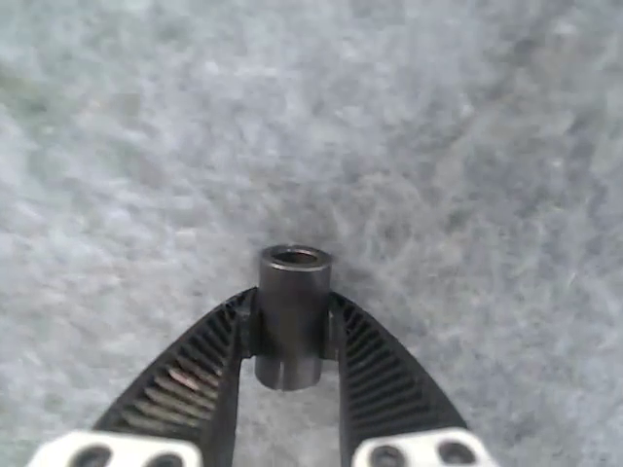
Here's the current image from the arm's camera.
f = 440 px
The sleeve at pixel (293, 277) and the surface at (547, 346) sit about 80 mm from each other.
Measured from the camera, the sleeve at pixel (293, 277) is 104 mm away.
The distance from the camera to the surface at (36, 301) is 120 mm.
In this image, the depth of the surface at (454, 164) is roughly 112 mm.
